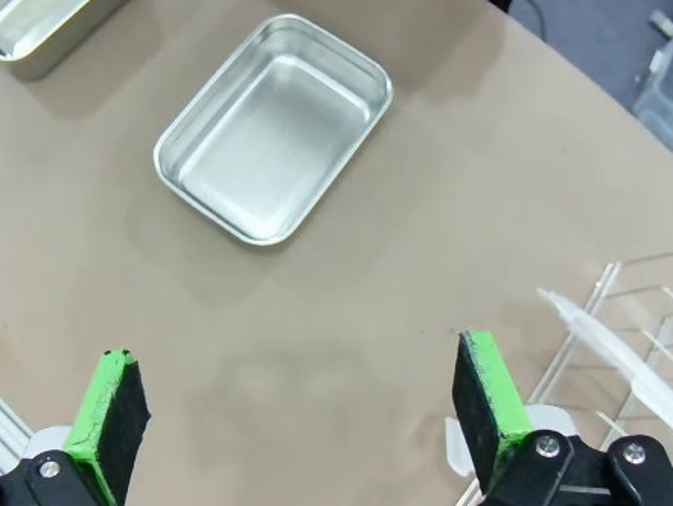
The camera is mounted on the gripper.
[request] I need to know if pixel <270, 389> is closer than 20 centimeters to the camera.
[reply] No.
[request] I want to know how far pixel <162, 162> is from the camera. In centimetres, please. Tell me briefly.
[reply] In camera coordinates, pixel <162, 162> has a depth of 42.5 centimeters.
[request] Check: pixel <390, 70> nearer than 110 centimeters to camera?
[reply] Yes.
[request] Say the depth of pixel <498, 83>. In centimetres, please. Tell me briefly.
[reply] Looking through the camera, pixel <498, 83> is about 50.8 centimeters away.
